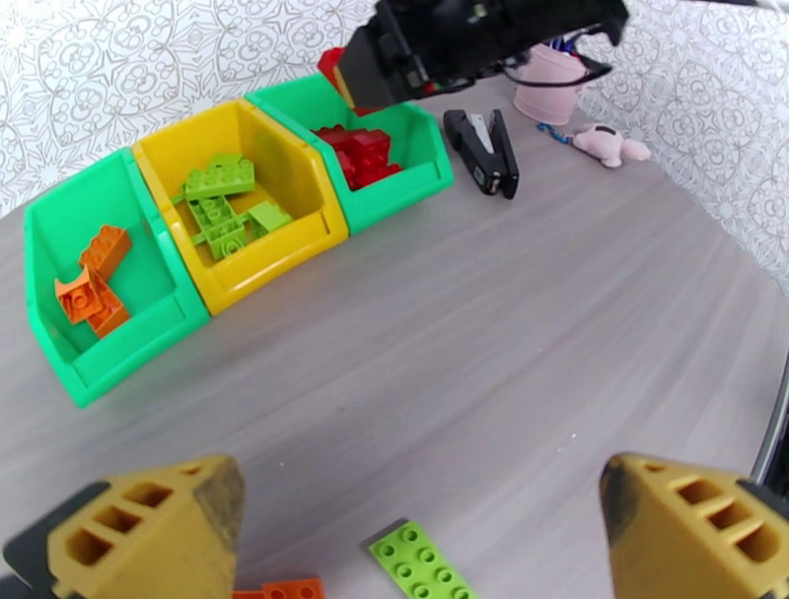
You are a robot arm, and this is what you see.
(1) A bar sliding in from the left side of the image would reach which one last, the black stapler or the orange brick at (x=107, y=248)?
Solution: The black stapler.
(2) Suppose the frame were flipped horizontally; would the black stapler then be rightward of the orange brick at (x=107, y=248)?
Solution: No.
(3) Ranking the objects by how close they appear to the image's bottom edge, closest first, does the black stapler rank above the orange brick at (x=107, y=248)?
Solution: No.
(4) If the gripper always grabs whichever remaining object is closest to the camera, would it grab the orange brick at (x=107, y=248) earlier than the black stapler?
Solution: Yes.
